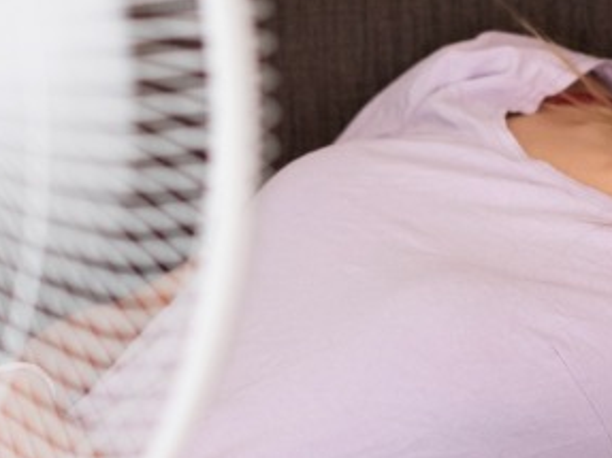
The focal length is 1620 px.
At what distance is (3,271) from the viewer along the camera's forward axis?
1.99 ft

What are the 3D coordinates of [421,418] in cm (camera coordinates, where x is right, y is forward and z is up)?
(8, 115, -13)

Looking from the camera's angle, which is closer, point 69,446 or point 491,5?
point 69,446

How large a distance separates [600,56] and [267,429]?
1.97 ft

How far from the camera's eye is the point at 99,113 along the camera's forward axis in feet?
1.77

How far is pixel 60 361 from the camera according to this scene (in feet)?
1.98

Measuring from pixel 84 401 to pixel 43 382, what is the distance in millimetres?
27

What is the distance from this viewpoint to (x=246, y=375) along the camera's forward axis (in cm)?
120

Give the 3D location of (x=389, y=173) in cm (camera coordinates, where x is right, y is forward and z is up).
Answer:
(7, 133, 5)

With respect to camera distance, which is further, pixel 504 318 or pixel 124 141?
pixel 504 318

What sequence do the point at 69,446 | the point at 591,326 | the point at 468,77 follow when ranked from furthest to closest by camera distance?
the point at 468,77 > the point at 591,326 > the point at 69,446

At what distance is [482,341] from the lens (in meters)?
1.15

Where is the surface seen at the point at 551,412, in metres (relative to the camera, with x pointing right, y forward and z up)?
(0.18, 1.15, -0.13)

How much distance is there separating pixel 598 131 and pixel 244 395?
43 cm

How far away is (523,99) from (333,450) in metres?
0.44

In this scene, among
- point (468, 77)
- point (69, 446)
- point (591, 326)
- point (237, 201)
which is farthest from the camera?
point (468, 77)

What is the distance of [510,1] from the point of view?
1.58 metres

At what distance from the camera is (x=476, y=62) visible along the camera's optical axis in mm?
1464

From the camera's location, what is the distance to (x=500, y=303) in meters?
1.17

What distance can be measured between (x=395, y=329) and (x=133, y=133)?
639mm

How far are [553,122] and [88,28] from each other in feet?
3.09

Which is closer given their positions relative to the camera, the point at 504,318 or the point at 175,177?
the point at 175,177

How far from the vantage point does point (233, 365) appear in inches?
48.0
